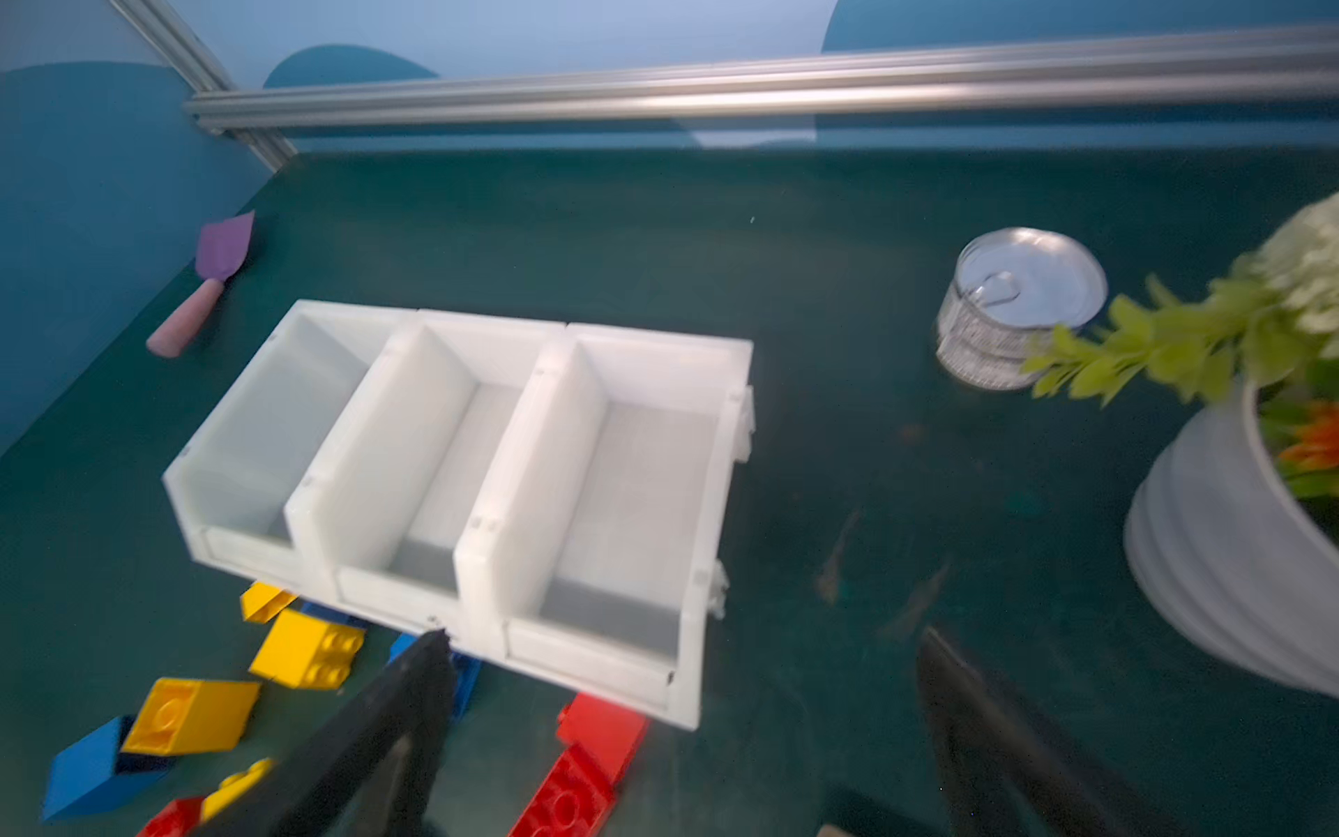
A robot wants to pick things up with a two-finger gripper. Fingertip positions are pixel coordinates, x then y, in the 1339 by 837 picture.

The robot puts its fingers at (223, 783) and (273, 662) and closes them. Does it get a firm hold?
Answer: No

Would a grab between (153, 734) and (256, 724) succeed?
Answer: Yes

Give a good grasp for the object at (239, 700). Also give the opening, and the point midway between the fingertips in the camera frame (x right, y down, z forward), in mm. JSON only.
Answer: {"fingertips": [[175, 797], [243, 644]], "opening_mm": 74, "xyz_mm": [-285, 191, 292]}

